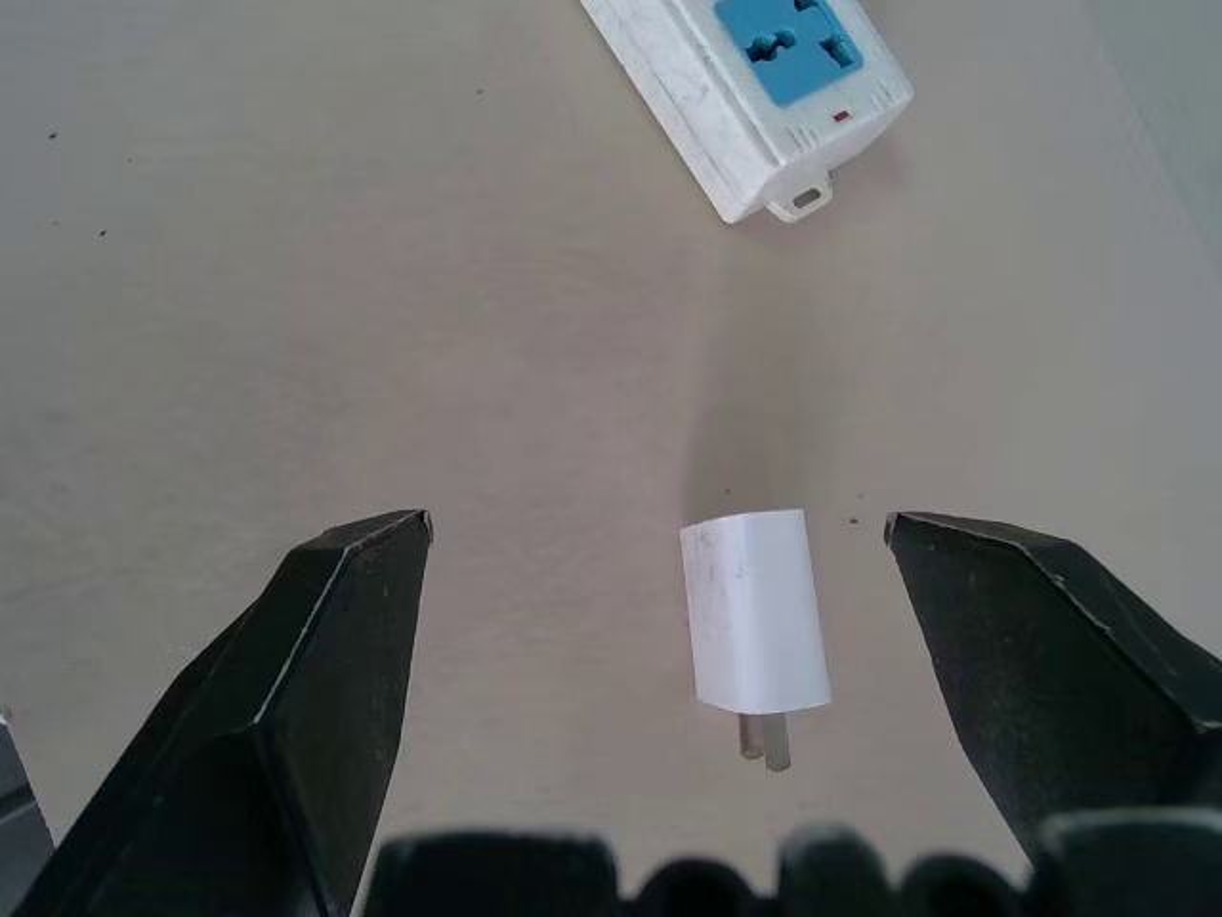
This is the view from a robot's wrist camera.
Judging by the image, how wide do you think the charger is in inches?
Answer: 1.3 in
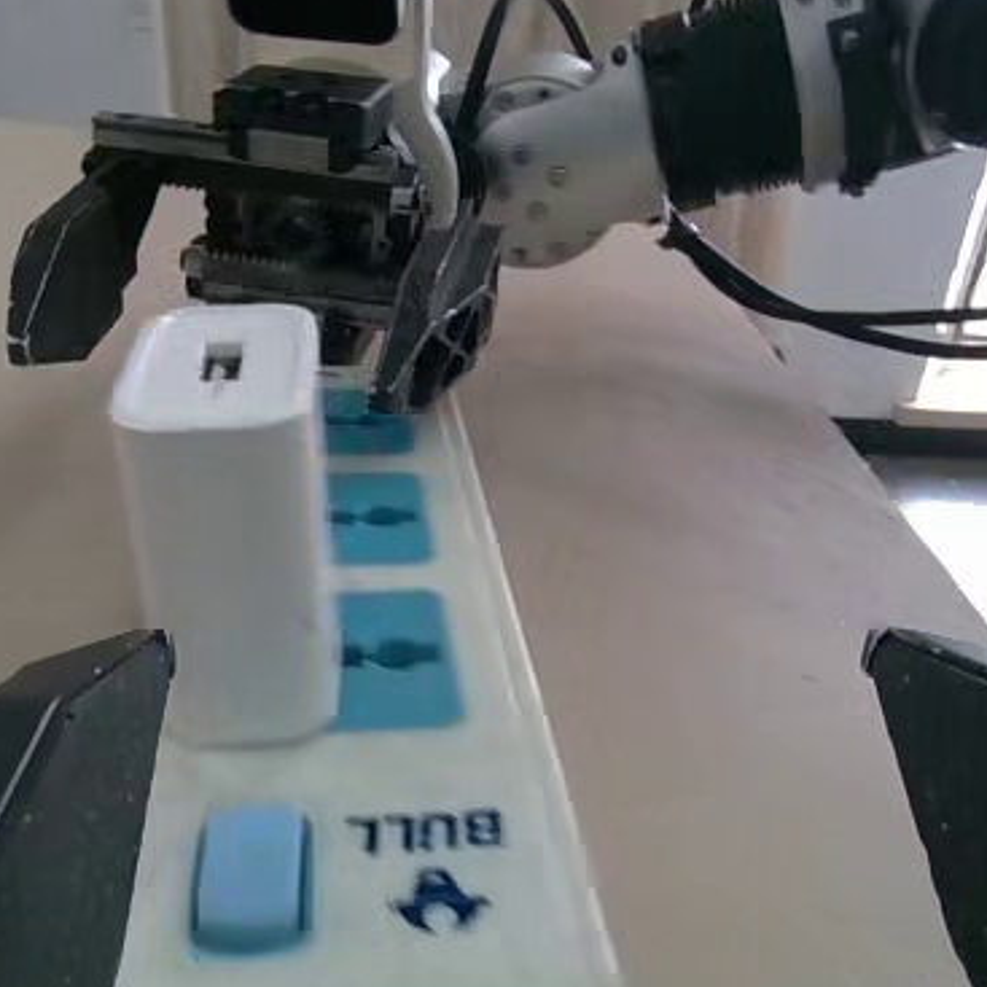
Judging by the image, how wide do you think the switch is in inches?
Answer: 0.5 in
